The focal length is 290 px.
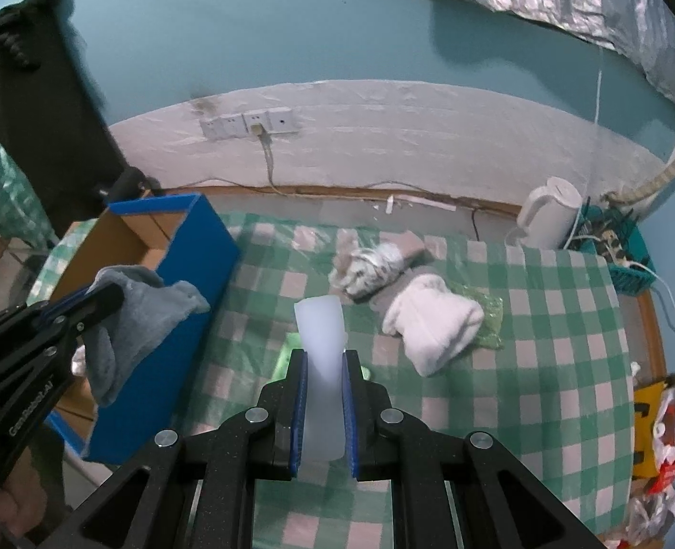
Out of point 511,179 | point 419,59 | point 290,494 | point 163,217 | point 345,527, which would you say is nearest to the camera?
point 345,527

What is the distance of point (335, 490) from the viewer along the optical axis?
0.766ft

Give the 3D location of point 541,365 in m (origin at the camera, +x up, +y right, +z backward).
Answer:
(-0.109, 0.254, -0.287)

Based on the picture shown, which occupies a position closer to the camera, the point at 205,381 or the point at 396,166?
the point at 205,381

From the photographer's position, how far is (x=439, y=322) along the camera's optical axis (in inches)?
10.04

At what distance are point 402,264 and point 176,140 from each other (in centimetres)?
100.9

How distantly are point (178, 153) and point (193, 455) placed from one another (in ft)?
3.898

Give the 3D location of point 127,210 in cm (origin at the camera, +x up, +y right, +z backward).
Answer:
(10.2, -32.1, -36.1)

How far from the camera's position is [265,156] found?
36.74 inches

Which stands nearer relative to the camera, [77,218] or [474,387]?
[474,387]

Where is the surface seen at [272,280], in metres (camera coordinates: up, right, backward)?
(-0.008, -0.083, -0.373)

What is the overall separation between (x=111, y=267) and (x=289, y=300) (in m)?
0.230

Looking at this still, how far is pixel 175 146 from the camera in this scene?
0.930m

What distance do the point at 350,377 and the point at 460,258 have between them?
1.042ft

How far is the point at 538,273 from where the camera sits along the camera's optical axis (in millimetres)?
345

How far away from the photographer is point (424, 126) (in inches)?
28.99

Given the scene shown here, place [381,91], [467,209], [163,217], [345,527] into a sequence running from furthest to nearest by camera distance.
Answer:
[467,209] → [381,91] → [163,217] → [345,527]

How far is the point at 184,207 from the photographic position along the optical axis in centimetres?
32.6

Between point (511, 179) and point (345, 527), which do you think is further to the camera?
point (511, 179)

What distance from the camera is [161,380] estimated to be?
255mm

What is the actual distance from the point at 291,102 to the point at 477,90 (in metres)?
0.521

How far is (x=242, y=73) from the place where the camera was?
67.5 cm

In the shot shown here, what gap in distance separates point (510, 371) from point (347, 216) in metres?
0.748
